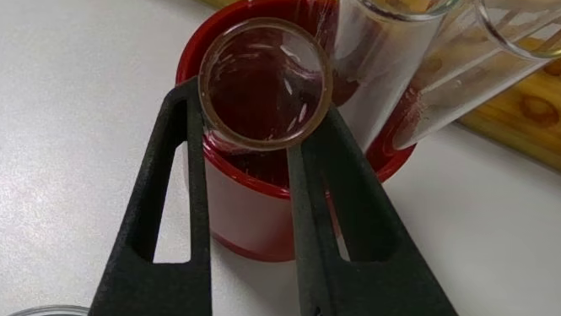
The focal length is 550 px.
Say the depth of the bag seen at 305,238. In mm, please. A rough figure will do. I don't see the bag anywhere in the frame.
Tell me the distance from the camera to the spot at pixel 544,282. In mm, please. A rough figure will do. 264 mm
